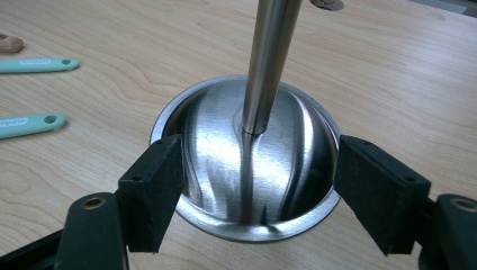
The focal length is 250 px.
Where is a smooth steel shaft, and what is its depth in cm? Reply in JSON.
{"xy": [277, 14], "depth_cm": 10.3}
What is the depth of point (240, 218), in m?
0.146
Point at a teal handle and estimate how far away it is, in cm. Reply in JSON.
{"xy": [18, 126], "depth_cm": 16.9}
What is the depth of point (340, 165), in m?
0.099
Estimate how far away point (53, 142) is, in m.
0.173
